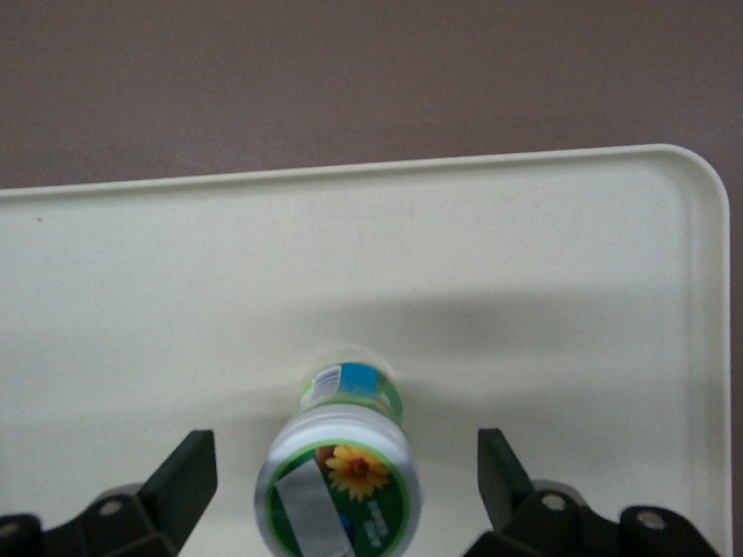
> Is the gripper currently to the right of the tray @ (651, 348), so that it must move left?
No.
